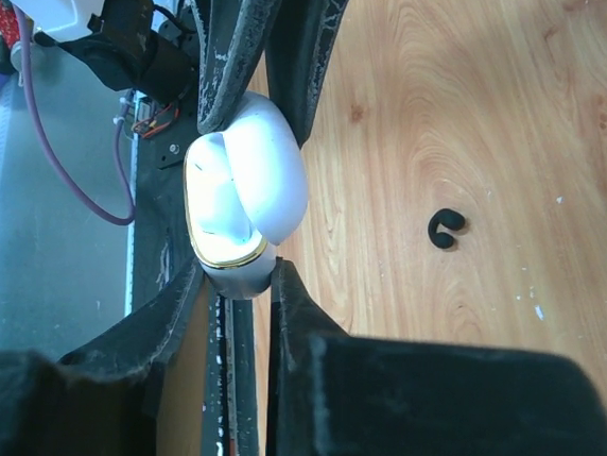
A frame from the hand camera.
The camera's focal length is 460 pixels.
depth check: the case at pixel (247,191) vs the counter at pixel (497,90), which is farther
The counter.
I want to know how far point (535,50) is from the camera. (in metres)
0.33 meters.
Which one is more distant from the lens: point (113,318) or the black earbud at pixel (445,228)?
Point (113,318).
